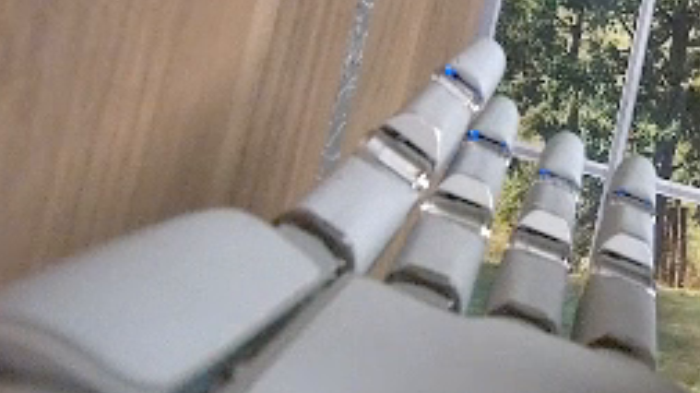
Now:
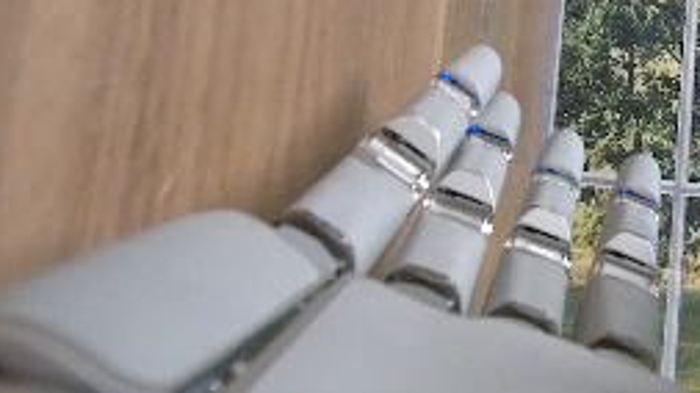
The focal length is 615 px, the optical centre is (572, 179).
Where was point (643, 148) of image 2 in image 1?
[578, 123]
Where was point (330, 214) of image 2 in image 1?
on the gripper
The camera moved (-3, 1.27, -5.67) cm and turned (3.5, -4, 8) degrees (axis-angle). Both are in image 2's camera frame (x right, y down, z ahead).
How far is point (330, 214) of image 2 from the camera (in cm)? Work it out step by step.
Same point in image 1: it moves with the camera, so can't triangulate
Depth ~ 9.4 cm
